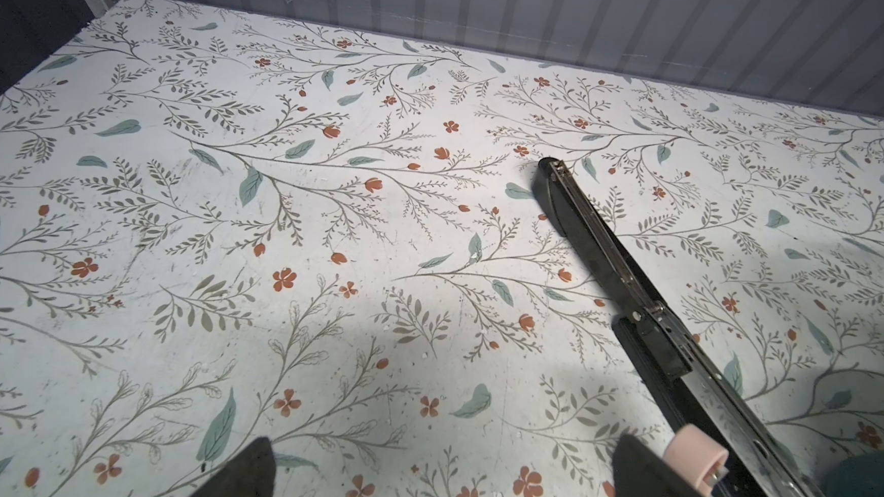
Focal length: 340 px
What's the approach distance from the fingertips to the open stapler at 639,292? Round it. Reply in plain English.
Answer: Projected onto the approach axis, the distance from the fingertips to the open stapler at 639,292 comes to 0.14 m.
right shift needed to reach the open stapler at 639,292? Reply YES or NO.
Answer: YES.
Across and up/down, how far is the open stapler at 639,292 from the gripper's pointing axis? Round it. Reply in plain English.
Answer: The alignment correction needed for the open stapler at 639,292 in the tool frame is 0.14 m right and 0.04 m down.
